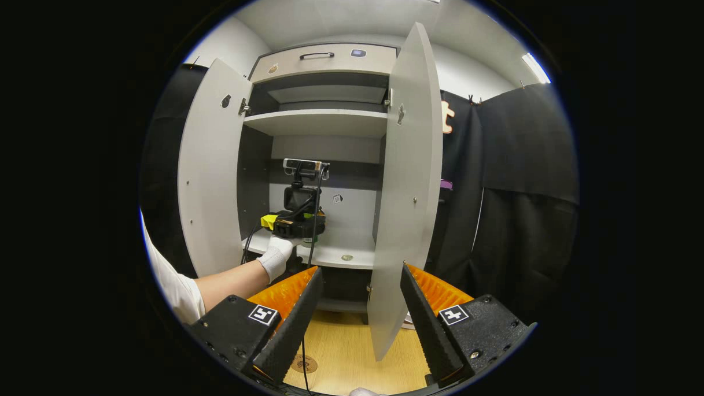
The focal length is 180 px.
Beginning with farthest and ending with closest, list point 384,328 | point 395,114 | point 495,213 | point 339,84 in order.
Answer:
point 495,213 > point 339,84 > point 395,114 > point 384,328

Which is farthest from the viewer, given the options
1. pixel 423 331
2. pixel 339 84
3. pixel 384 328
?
pixel 339 84

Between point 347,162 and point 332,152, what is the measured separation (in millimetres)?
73

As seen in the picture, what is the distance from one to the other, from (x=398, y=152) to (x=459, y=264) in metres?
1.195

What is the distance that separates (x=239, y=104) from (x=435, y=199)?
0.574 m

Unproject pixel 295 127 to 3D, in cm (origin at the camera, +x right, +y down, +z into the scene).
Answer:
(-18.8, -26.9, 51.5)

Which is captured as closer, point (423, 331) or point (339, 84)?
point (423, 331)

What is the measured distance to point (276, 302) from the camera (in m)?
0.083

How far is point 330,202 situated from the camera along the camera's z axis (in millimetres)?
670

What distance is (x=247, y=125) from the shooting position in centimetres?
44.3

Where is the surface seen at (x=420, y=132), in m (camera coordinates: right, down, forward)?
(0.092, -0.104, 0.211)

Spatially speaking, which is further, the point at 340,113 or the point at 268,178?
the point at 268,178

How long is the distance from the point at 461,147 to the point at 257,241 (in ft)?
4.212

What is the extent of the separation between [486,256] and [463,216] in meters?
0.382

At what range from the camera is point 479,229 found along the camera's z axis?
0.974 meters

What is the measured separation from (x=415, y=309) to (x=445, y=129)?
1.188 meters

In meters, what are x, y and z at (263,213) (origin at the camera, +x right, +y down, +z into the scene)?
(-0.362, 0.066, 0.645)

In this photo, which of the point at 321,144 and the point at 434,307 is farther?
the point at 321,144

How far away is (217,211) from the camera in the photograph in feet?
1.224

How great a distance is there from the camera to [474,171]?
3.188ft

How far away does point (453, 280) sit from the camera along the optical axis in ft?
3.409

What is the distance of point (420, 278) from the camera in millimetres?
114

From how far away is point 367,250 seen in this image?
0.534 metres
